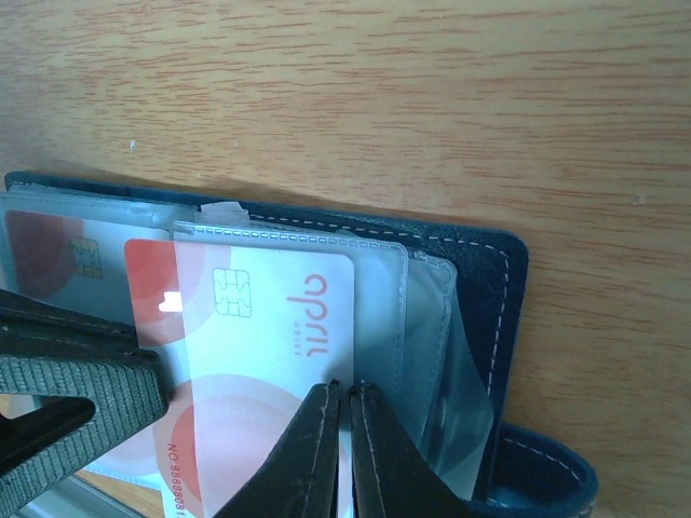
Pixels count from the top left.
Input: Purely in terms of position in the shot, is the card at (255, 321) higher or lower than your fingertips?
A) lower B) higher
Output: B
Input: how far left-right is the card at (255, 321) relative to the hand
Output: left 2 cm
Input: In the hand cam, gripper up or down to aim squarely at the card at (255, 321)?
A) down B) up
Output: B
